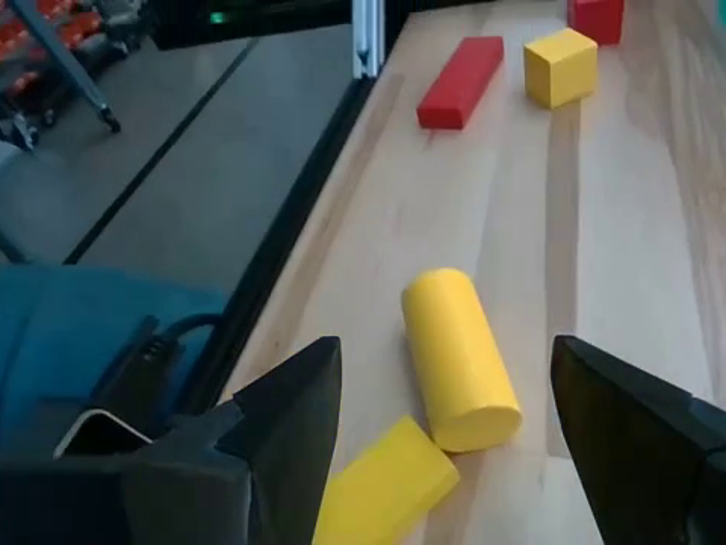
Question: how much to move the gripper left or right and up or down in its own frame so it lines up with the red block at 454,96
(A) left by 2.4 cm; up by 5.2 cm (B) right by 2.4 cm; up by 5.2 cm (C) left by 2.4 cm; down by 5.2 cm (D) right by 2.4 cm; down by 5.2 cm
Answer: B

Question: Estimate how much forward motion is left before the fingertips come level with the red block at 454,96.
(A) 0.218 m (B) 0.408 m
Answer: A

